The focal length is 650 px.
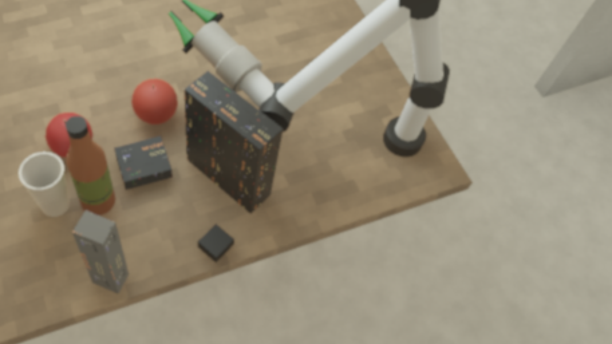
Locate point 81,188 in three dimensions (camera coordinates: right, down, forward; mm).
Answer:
(-356, 25, 988)

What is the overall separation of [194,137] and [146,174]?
0.370 ft

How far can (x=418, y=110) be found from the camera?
1.11 meters

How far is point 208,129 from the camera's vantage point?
1.00m

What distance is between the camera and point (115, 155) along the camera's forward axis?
112.4cm

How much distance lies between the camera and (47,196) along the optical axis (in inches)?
38.60

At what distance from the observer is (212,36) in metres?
1.05

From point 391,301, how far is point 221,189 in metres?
0.82

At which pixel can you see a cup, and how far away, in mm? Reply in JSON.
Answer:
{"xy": [43, 176], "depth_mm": 1029}

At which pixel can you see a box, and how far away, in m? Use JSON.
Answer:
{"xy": [143, 162], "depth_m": 1.100}

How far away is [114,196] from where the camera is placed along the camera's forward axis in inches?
42.32

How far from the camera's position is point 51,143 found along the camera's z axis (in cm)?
106.6

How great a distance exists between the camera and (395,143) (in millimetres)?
1190

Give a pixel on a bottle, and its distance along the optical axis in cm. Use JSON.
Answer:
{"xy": [89, 169], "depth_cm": 94.7}

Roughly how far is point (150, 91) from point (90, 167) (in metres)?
0.23

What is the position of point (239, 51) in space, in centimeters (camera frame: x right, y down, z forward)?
(-11.2, -19.7, 104.5)
